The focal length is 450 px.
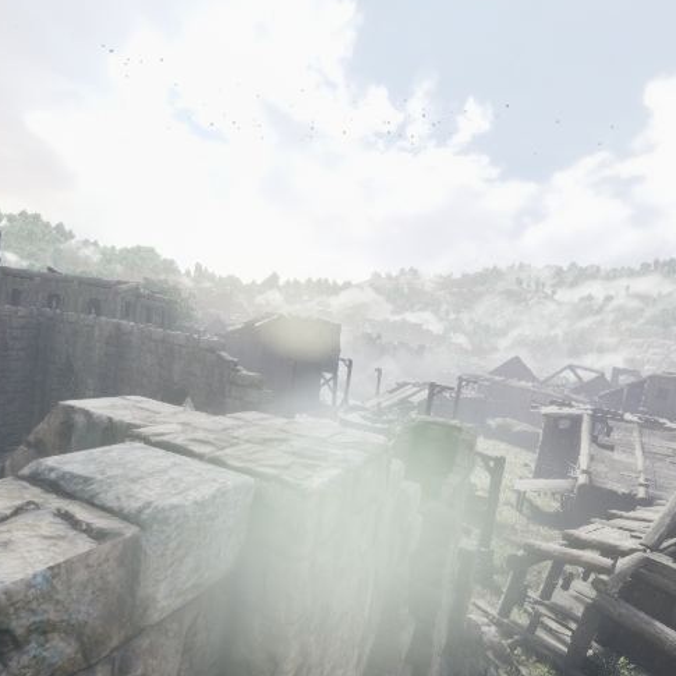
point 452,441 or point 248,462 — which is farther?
point 452,441

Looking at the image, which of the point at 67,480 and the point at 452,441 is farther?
the point at 452,441

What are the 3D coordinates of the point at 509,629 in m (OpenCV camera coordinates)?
(5.29, 9.08, 13.45)

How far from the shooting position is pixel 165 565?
1567mm

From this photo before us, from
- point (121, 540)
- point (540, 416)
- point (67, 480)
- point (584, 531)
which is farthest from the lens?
point (540, 416)

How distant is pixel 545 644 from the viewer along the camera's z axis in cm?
1263

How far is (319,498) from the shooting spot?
2.12 m

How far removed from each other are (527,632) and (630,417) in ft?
68.2

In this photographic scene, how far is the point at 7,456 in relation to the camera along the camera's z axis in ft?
56.6

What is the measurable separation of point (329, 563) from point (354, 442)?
89 centimetres

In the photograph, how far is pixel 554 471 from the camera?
108 feet

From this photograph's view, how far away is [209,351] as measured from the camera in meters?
15.6

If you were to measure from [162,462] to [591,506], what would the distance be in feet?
88.5

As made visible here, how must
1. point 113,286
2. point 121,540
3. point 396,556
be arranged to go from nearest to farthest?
point 121,540 < point 396,556 < point 113,286

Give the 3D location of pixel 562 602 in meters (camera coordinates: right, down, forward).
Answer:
(7.90, 9.42, 15.48)

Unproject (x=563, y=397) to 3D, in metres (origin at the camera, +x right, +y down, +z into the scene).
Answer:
(24.67, 6.88, 49.67)

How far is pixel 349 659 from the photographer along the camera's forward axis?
9.53ft

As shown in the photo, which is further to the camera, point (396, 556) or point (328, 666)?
point (396, 556)

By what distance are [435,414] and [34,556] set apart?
169 ft

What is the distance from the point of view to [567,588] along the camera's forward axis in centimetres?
1632

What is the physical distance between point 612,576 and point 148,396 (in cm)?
1601

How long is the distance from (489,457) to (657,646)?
7.36 meters

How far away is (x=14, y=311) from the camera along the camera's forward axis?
18655mm
